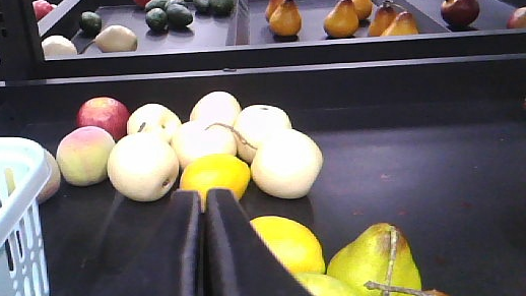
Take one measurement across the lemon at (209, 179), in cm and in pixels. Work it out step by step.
Physical span ≈ 8.2 cm
Edge pixels: (181, 187), (249, 170)
Span in pixels = √((249 - 181)² + (187 - 170)²) = 70 px
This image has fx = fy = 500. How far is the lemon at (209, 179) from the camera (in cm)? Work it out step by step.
Distance = focal length × physical span / span in pixels = 500 × 8.2 / 70 = 58.6 cm
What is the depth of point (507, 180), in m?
0.603
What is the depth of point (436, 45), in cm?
88.3
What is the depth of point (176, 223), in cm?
9.8
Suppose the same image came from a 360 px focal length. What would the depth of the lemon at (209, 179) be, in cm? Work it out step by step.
Distance = focal length × physical span / span in pixels = 360 × 8.2 / 70 = 42.2 cm
